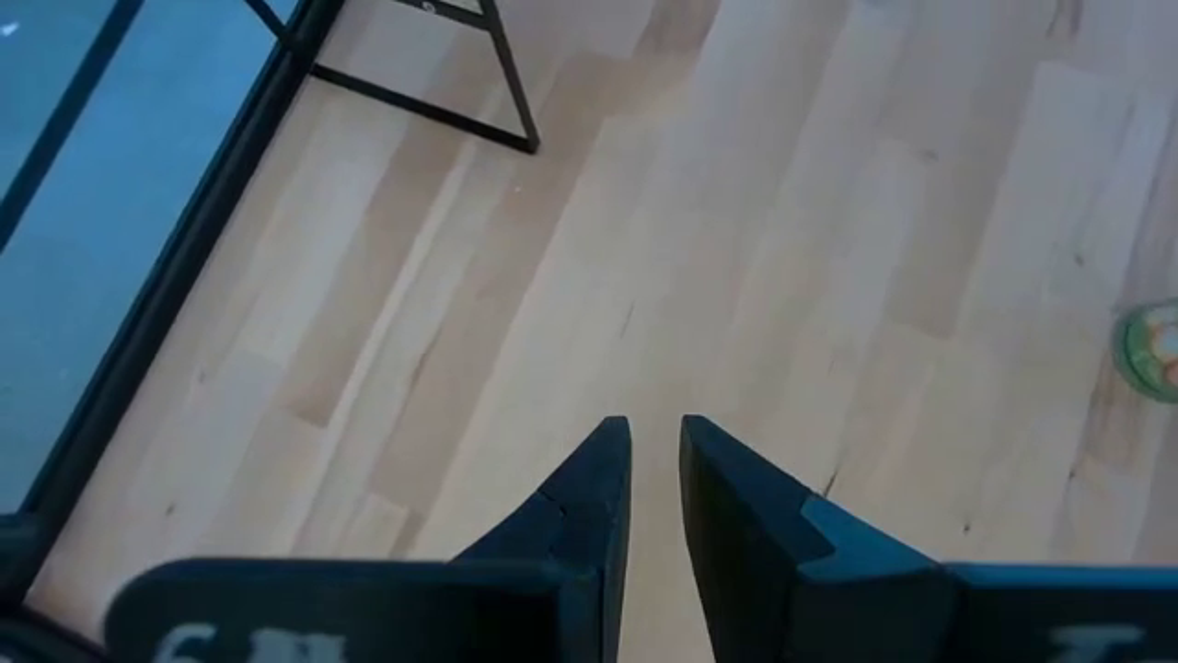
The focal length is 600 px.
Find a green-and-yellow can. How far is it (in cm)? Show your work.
Position in the image: (1147, 325)
Edge pixels: (1144, 306), (1144, 395)
Apparent size = 395 - 306 = 89 px
Physical size ≈ 5.7 cm
Distance from the camera = focal length * physical size / apparent size = 600 * 5.7 / 89 = 38.4 cm
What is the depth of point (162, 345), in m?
0.439
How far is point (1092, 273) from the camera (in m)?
0.403
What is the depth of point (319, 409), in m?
0.423
